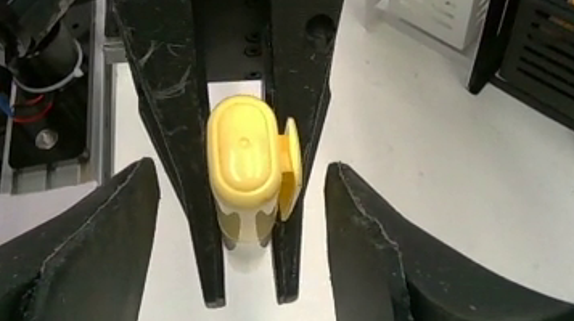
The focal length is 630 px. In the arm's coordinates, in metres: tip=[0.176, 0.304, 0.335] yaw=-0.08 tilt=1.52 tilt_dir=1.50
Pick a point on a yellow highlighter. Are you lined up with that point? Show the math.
Yellow highlighter: pixel (254, 161)
Going straight down, the gripper lands at: (240, 175)
Gap right in the image ≈ 0.007 m
Gap up in the image ≈ -0.012 m (measured parallel to the ground, though from here the point appears above the landing spot)
Image right, in the arm's axes = (cos(yaw), sin(yaw)) = (cos(-0.08), sin(-0.08)) = (0.997, -0.080)
Image up, in the arm's axes = (-sin(yaw), cos(yaw)) = (0.080, 0.997)
Move = gap right · image right + gap up · image up = 0.007 · (0.997, -0.080) + (-0.012) · (0.080, 0.997) = (0.006, -0.013) m
Target = tip + move = (0.176, 0.304) + (0.006, -0.013) = (0.182, 0.291) m
Distance to move = √(0.006² + (-0.013)²) = 0.014 m
Lined up (within 0.02 m)? 0.014 < 0.02, so yes
